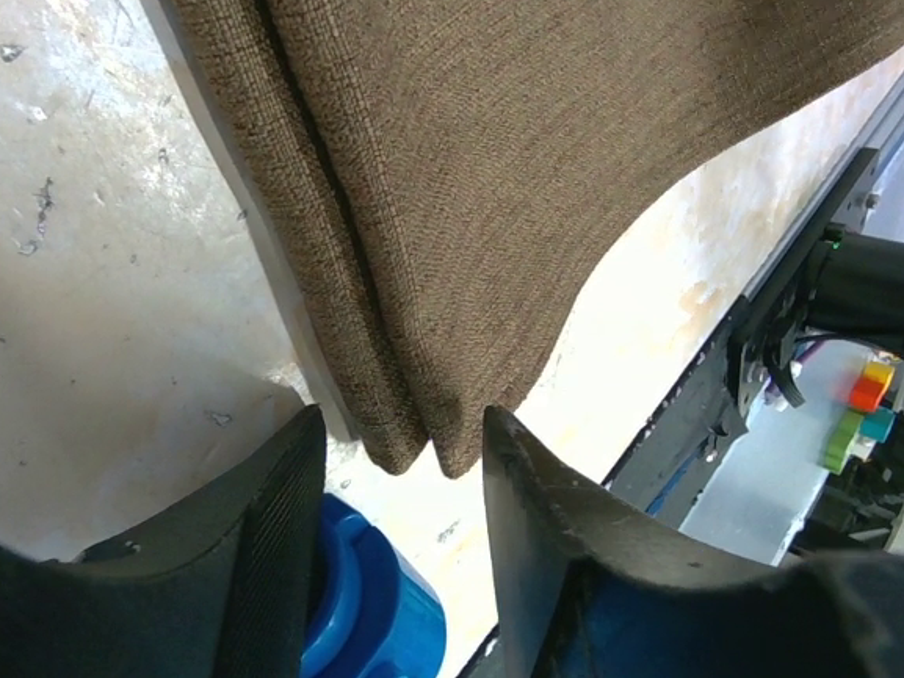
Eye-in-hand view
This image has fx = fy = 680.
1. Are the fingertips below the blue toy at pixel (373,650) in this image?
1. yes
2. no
2
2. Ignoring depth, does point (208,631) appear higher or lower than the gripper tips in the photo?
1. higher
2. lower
2
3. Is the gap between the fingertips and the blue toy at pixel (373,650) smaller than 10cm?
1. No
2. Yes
2
